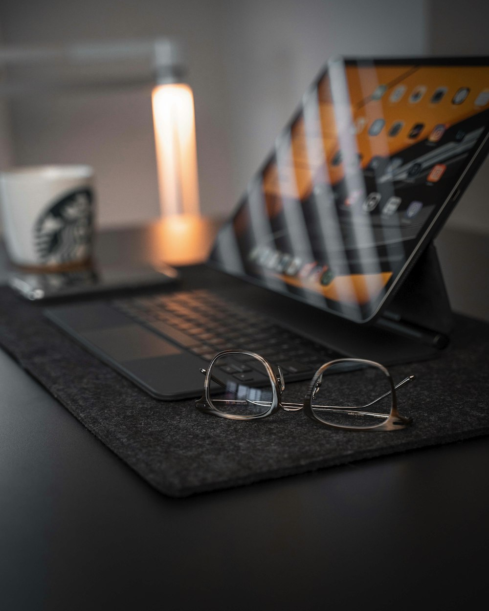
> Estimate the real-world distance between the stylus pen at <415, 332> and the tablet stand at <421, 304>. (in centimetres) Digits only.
2.3
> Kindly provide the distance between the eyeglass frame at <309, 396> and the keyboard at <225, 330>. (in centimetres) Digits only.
22.3
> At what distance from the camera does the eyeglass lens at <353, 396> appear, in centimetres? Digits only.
78.3
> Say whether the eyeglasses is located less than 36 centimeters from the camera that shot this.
no
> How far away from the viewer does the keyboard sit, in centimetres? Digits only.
94.2
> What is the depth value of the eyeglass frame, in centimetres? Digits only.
73.0
